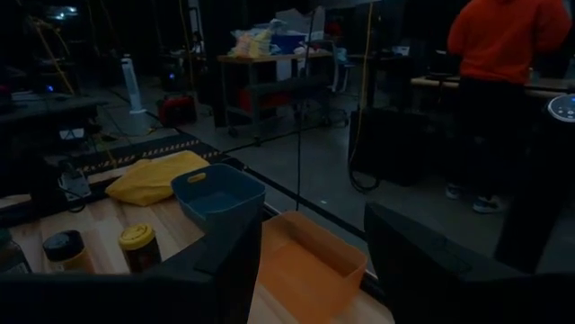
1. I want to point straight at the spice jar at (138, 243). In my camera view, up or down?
Down in the wrist-cam view.
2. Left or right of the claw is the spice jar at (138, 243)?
I'm going with left.
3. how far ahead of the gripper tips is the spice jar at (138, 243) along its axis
Roughly 25.6 centimetres ahead of the tips.
